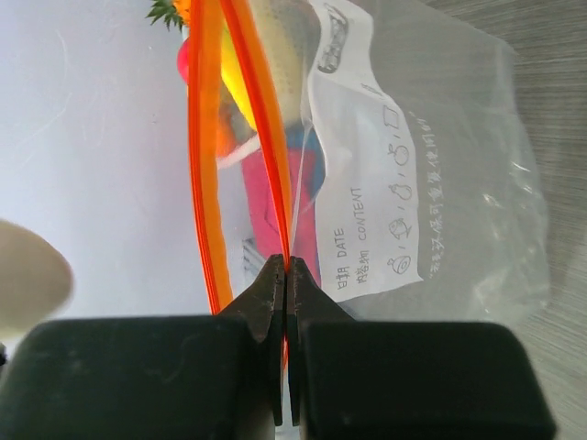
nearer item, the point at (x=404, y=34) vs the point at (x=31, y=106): the point at (x=404, y=34)
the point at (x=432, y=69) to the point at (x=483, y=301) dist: 22.2 cm
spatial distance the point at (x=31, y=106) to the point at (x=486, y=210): 67.5 cm
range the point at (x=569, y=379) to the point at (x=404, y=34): 34.0 cm
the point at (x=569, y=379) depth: 29.3 cm
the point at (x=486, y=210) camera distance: 31.1 cm
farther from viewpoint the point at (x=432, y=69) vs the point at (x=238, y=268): the point at (x=238, y=268)
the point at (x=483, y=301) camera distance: 33.2 cm
